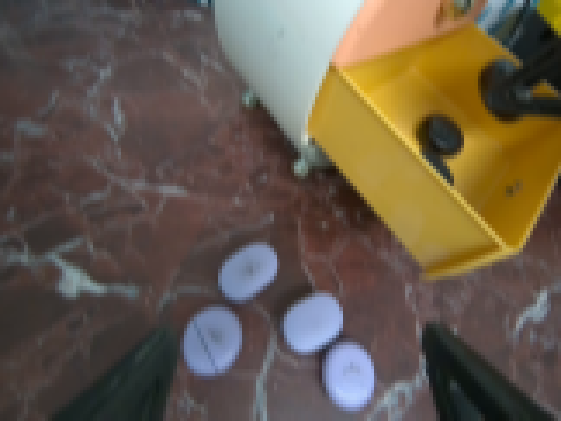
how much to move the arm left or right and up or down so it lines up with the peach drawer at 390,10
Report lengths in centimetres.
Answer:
I'd say 6.0 cm right and 10.9 cm up.
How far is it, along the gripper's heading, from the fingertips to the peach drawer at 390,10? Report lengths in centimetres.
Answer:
13.8 cm ahead.
